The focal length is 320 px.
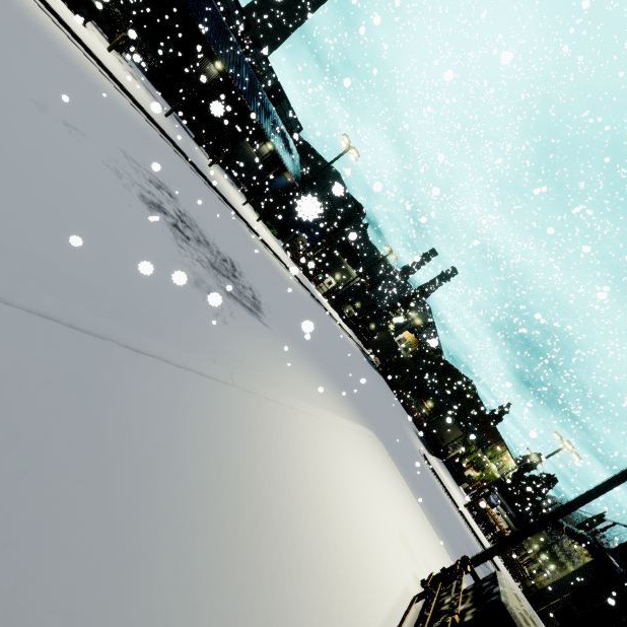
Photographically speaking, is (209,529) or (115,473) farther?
(209,529)

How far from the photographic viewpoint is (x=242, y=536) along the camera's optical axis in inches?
143

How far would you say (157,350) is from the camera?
433 cm

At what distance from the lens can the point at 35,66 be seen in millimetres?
7605

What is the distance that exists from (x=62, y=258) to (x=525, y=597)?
1403 inches

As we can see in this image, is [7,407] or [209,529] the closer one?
[7,407]

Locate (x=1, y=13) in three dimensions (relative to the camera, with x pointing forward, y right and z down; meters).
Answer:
(7.84, -7.67, -7.38)

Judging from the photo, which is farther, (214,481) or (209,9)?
(209,9)

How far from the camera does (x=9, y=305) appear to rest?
115 inches

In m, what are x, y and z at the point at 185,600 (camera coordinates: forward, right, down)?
(2.67, -1.05, 2.33)

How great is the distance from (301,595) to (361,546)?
2633 millimetres

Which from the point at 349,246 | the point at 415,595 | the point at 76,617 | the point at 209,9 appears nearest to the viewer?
the point at 76,617

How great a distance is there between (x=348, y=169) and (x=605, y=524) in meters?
42.3

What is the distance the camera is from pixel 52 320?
321 cm

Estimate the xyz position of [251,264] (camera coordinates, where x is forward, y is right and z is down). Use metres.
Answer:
(15.28, -2.95, -2.34)

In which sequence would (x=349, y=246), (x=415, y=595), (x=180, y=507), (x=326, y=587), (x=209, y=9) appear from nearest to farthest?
(x=180, y=507)
(x=326, y=587)
(x=415, y=595)
(x=209, y=9)
(x=349, y=246)

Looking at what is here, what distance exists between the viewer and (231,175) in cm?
3630

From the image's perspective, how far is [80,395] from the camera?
2.98 meters

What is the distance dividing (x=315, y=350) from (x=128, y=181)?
10187 millimetres

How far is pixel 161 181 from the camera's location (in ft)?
35.7

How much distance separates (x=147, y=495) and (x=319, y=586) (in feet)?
9.16

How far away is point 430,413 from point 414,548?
44.6 meters

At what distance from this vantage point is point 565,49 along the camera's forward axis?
23.5ft
